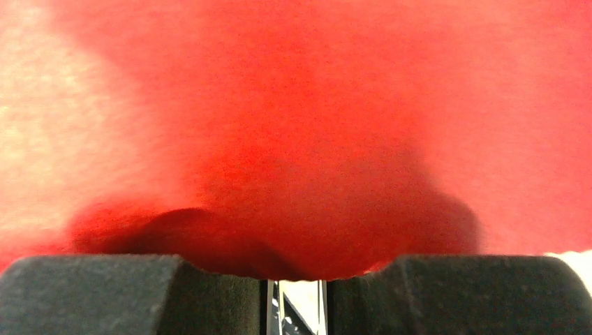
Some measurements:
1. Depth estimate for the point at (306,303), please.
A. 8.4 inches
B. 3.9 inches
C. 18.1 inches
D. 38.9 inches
A
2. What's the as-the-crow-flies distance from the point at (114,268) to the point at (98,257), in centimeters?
0.3 centimeters
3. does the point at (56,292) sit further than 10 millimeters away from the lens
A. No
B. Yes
B
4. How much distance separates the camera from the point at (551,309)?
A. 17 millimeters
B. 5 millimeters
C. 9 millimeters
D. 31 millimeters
D
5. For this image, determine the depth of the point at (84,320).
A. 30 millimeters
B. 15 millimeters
A
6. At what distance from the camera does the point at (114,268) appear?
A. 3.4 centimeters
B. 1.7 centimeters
A
